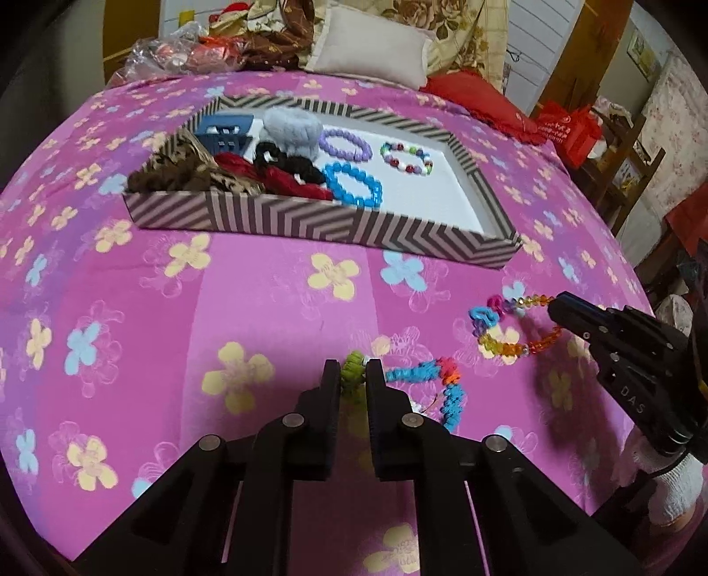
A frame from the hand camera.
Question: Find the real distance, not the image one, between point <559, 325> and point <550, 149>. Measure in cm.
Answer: 80.5 cm

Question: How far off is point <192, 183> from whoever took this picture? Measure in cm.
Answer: 17.3 cm

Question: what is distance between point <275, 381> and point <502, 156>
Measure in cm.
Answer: 56.3 cm

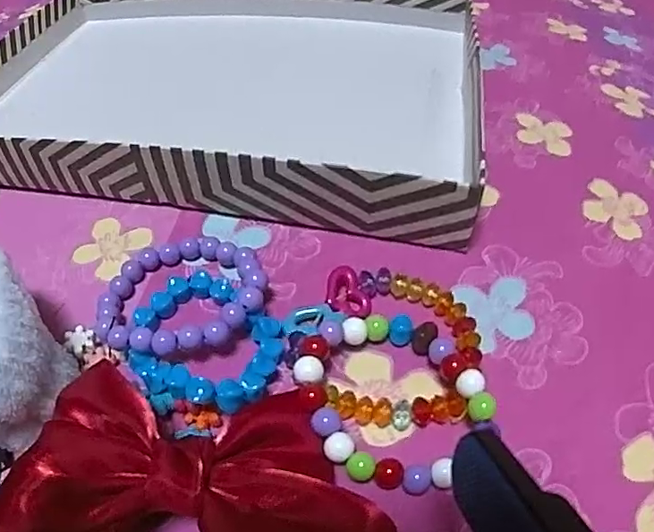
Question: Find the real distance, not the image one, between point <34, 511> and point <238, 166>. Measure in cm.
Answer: 15.1 cm

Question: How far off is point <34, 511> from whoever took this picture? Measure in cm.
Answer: 11.9 cm

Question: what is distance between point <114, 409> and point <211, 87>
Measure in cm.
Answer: 23.5 cm

